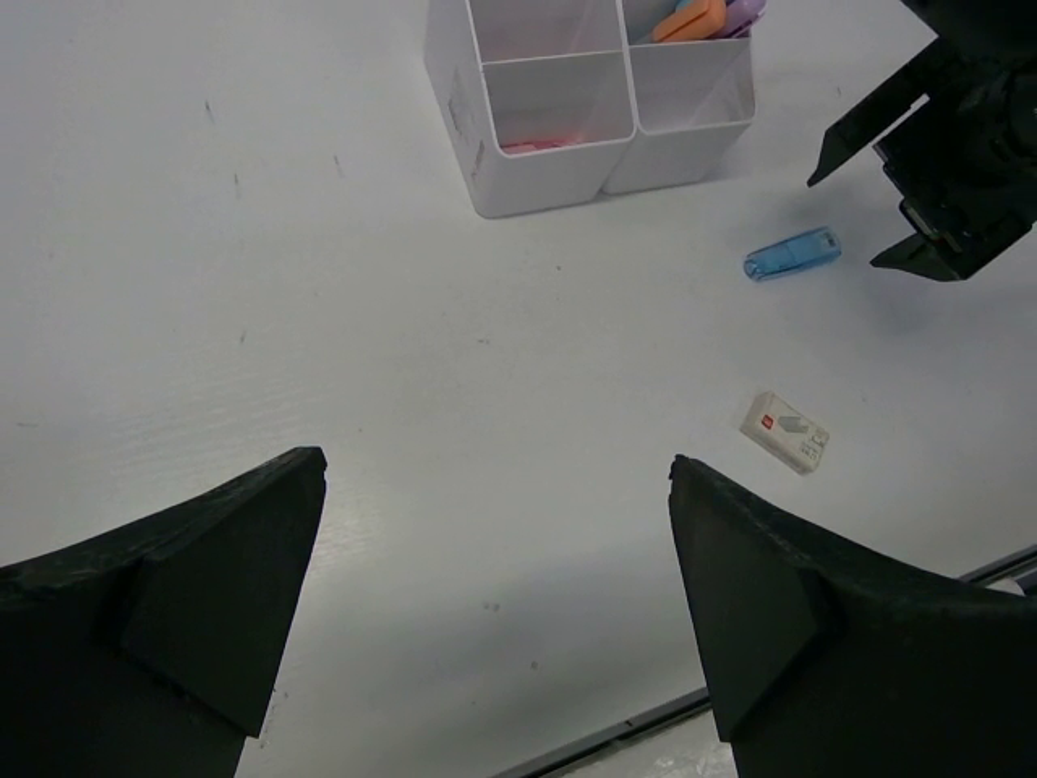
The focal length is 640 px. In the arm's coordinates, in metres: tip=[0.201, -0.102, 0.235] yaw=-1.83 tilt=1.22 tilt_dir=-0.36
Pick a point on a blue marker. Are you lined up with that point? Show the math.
Blue marker: at (812, 250)
Where the gripper would land if lowered straight down: (409, 548)
Gap right in the picture ≈ 0.285 m
Gap up in the picture ≈ 0.222 m
Picture right, in the arm's axes = (cos(yaw), sin(yaw)) = (cos(-1.83), sin(-1.83)) = (-0.256, -0.967)
Picture up, in the arm's axes = (-sin(yaw), cos(yaw)) = (0.967, -0.256)
Move = gap right × picture right + gap up × picture up = 0.285 × (-0.256, -0.967) + 0.222 × (0.967, -0.256) = (0.142, -0.332) m
Goal = tip + move = (0.201, -0.102) + (0.142, -0.332) = (0.343, -0.434) m
Distance to move = √(0.142² + (-0.332)²) = 0.361 m
Lined up (within 0.02 m)? 0.361 ≥ 0.02, so no
